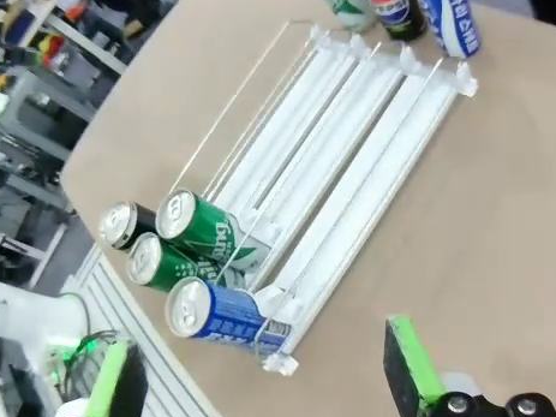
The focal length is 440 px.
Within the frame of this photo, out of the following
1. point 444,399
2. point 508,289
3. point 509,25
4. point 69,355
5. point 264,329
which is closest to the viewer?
point 444,399

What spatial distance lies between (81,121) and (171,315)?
247.3 cm

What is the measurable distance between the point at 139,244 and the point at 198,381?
19.2cm

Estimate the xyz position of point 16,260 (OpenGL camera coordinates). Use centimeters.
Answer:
(-176.6, -33.5, -257.9)

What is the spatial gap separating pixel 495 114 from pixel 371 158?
0.474ft

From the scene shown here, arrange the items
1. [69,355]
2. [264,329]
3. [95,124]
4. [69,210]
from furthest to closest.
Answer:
[69,210] > [95,124] > [69,355] > [264,329]

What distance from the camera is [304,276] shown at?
1.507ft

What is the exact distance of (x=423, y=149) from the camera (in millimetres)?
448

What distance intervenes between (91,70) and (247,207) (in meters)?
3.213

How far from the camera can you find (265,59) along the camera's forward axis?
648 millimetres

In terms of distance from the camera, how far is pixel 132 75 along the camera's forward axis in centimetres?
88.1

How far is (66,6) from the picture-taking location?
3.082 m

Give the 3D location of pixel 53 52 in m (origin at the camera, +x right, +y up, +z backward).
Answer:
(-1.883, 1.308, -3.180)

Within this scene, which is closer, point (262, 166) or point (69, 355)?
point (262, 166)

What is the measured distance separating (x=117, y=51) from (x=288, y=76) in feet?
8.620

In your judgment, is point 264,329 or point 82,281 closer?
point 264,329

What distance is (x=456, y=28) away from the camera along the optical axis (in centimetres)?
41.5

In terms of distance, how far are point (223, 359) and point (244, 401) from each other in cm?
5.8

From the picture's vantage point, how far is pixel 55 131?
2.617 meters

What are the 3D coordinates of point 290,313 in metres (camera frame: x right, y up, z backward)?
(0.012, -0.107, -0.440)

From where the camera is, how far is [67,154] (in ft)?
7.795

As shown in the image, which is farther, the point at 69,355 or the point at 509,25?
the point at 69,355

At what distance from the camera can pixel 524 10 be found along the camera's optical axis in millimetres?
1398
